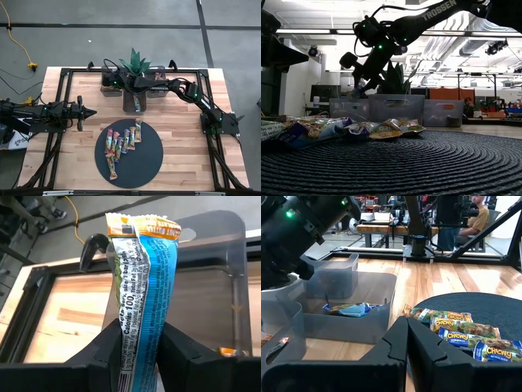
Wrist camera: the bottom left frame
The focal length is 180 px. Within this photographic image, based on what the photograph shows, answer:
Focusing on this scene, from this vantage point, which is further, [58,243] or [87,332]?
[58,243]

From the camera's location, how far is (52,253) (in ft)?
7.328

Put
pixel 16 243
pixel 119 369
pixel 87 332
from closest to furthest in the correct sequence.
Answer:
1. pixel 119 369
2. pixel 87 332
3. pixel 16 243

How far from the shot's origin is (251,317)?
7.38 inches

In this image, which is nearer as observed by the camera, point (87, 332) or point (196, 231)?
point (196, 231)

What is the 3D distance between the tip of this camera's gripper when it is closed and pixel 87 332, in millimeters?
189

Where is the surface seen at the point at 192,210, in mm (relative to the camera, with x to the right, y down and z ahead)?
(480, -647, 1386)

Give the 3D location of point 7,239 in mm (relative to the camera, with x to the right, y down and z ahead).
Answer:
(-2243, -985, 3053)

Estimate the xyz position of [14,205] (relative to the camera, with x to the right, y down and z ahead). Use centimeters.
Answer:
(-153.5, -117.5, 222.0)

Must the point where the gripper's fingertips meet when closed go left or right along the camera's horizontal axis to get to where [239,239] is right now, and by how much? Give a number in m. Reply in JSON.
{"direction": "right", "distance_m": 0.087}

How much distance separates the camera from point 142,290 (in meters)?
0.080

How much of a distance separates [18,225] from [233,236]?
12.918ft

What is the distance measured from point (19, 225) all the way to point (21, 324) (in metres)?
3.535

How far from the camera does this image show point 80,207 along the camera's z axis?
7.747 ft

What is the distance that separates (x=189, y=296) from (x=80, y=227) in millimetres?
2195

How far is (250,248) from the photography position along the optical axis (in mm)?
195

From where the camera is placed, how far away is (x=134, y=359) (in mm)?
85

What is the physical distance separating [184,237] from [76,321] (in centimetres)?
21.5

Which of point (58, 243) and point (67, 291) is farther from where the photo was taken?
point (58, 243)

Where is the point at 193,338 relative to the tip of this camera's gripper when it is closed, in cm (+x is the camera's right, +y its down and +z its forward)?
(6.8, 3.3, 9.8)

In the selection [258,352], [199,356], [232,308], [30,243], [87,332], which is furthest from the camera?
[30,243]

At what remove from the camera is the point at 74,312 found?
0.312 meters

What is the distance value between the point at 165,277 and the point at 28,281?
1.323 ft

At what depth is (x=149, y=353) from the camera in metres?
0.086

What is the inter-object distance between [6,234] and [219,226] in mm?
3809

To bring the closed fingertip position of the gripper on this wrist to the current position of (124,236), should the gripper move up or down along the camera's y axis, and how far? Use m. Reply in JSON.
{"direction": "up", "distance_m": 0.044}

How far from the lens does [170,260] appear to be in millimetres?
80
